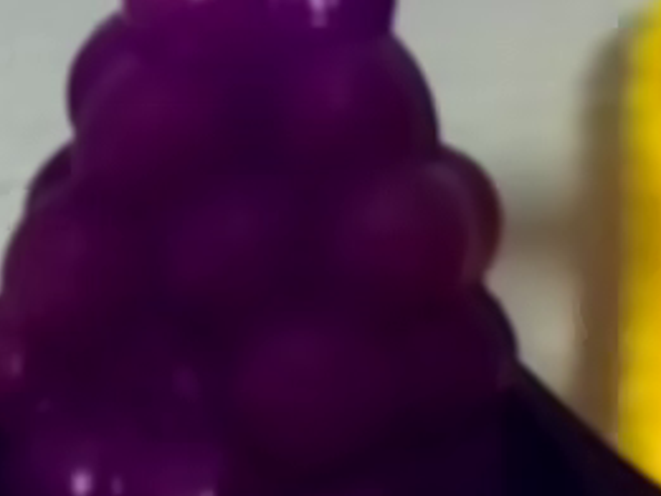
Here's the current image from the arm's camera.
Operator: what is distance between the spot at pixel [495, 155] and the spot at pixel [507, 261]
I need it in centimeters. No need to be exact.
Robot: 4
Operator: does the camera sit more than 30 cm from the spot at pixel [616, 274]
Robot: Yes.
Operator: What's the distance from my viewpoint to the spot at pixel [548, 345]? I need it in centimeters. No need to be exact.
Robot: 37
Operator: camera to the spot at pixel [8, 213] distance pls
I need it in centimeters. No need to be exact.
Robot: 41
Operator: Give the 3D distance separating the spot at pixel [616, 274] and the spot at pixel [548, 345]. I need it in centimeters. No need to be exact.
Robot: 4
Operator: the depth at the spot at pixel [507, 261]? I need it in centimeters. No need to be exact.
Robot: 38
Operator: Depth estimate for the spot at pixel [642, 246], please. I need it in centimeters. No need to be exact.
Robot: 37
